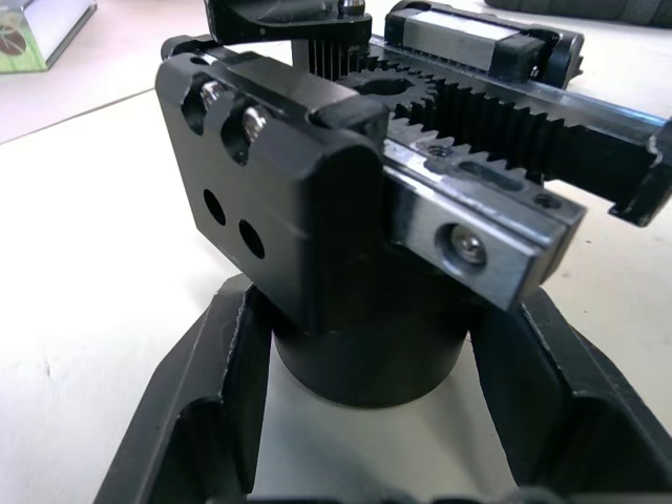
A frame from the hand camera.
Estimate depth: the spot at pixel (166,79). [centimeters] roughly 6.6 cm
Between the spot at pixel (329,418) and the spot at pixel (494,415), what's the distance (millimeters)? roughly 36 mm
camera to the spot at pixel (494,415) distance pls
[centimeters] roughly 7.7 cm
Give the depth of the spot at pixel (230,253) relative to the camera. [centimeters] roughly 7.1 cm
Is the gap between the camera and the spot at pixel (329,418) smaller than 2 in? no
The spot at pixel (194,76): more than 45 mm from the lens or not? yes
